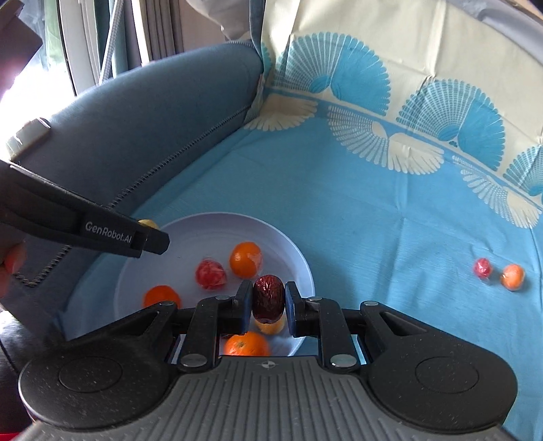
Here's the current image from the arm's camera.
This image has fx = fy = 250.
Give the 3D distance separating the small red fruit at (482,267) and the dark red date at (268,299). Give it in mm. Answer in a sentence. The small red fruit at (482,267) and the dark red date at (268,299) are 317 millimetres apart.
Please tell me the depth of the dark red date at (268,299) as seen from the camera. Give it in mm. Answer in a sentence. Judging by eye, the dark red date at (268,299) is 124 millimetres from the camera.
What's the depth of the small red fruit at (482,267) in this frame, in mm? Answer in a sentence. Relative to the camera, the small red fruit at (482,267) sits at a depth of 251 millimetres.
